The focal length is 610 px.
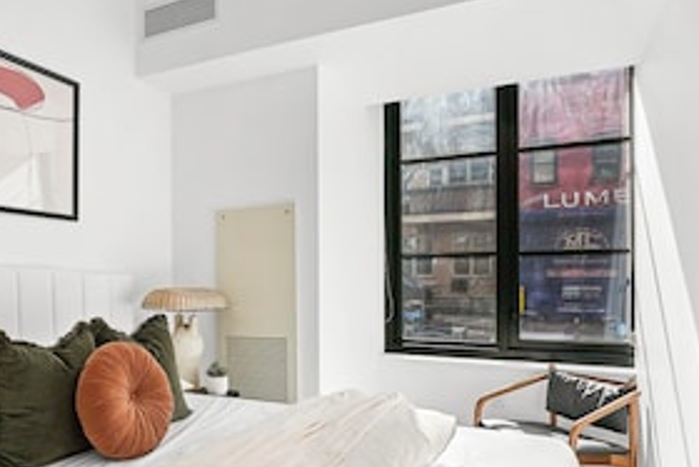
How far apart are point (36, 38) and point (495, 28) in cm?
209

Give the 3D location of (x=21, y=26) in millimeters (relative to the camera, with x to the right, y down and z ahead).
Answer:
(-1495, -930, 2622)

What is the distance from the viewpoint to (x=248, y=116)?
350cm

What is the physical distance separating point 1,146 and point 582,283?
3308mm

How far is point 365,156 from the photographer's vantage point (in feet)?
13.8

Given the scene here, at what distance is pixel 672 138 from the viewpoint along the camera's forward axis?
247 cm

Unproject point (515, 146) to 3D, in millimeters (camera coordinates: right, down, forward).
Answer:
(974, -523, 4149)

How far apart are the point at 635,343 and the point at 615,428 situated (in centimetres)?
56

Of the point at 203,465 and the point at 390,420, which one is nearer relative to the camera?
the point at 203,465

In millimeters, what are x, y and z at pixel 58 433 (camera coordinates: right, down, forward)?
(-914, 623, 1733)

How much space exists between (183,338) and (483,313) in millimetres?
2007

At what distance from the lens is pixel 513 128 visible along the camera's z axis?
4156 millimetres

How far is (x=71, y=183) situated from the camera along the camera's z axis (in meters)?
2.83

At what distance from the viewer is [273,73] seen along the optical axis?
3.43 metres

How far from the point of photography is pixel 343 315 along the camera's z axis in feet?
11.7

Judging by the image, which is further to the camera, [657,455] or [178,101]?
[178,101]

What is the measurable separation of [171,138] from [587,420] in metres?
2.73

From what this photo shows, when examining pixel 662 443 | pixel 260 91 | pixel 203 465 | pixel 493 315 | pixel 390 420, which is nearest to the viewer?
pixel 203 465

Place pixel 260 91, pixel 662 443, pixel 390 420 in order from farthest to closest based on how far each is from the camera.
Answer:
pixel 260 91, pixel 662 443, pixel 390 420

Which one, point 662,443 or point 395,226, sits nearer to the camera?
point 662,443

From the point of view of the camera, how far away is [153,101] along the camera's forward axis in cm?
354

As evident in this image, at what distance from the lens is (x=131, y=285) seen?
10.5 feet

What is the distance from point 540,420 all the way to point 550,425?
0.26 meters
